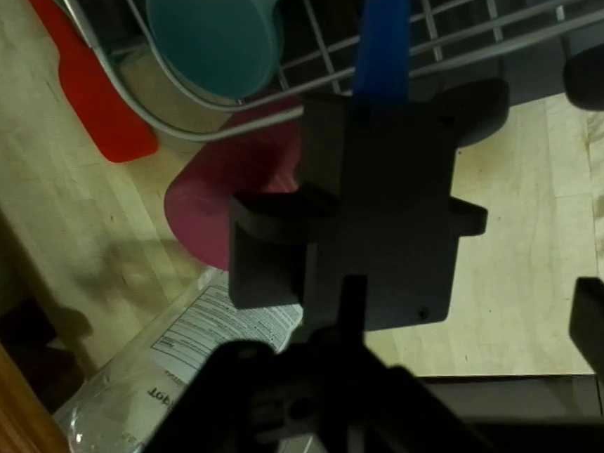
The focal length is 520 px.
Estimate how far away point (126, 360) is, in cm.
30.8
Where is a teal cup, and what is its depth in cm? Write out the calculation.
Position in the image: (215, 28)
Edge pixels: (156, 45), (282, 45)
Size in pixels = 282 - 156 = 126 px
True size ≈ 6.7 cm
Distance = focal length × true size / size in pixels = 520 × 6.7 / 126 = 27.7 cm
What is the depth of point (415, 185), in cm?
18.3
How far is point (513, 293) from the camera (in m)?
0.39
